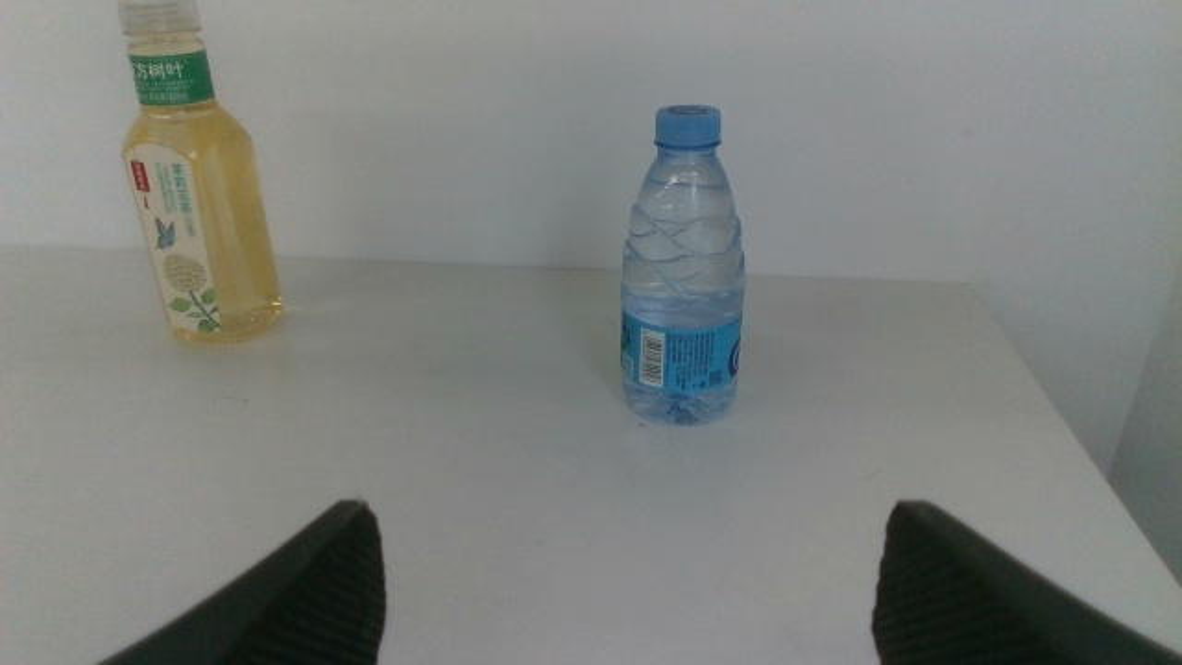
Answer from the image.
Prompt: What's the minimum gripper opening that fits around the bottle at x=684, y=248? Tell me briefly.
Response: Width-wise, the bottle at x=684, y=248 comes in at 2.4 inches.

